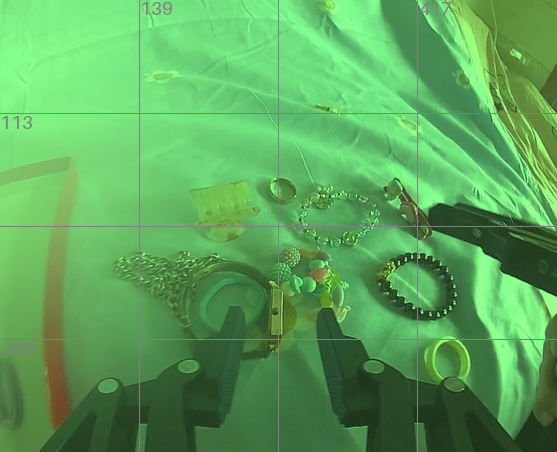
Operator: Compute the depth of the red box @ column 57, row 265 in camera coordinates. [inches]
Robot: 5.1
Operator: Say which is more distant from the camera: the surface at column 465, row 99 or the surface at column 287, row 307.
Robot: surface at column 465, row 99
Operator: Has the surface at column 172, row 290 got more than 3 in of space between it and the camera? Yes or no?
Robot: Yes.
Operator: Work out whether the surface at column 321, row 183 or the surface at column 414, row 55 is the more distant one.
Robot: surface at column 414, row 55
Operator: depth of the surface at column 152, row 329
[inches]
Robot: 5.3
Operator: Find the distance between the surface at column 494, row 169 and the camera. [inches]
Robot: 15.7
